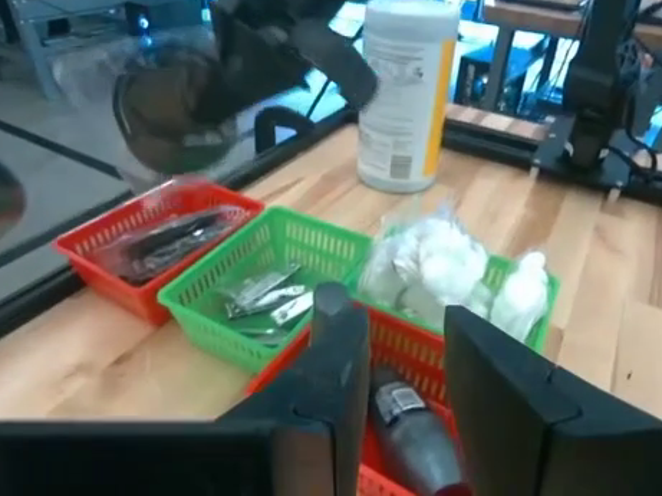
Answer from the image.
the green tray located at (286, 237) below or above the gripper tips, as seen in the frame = above
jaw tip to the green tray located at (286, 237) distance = 36 cm
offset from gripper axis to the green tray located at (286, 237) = left: 9 cm / down: 10 cm
